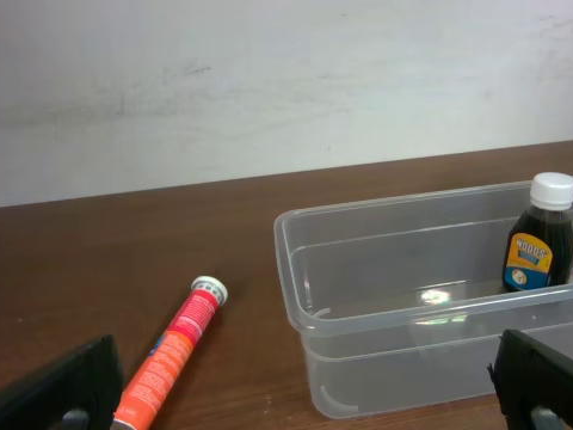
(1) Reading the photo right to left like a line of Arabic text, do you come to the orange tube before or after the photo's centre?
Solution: after
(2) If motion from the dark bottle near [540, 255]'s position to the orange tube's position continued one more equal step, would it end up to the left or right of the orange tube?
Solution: left
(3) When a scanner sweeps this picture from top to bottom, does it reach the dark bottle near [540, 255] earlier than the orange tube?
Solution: yes
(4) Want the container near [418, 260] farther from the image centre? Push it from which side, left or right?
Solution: left
